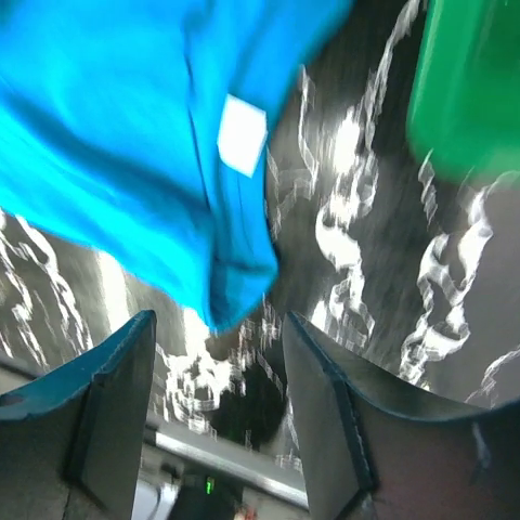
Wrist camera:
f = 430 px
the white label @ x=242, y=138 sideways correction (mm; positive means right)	11
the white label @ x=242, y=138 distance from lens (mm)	206
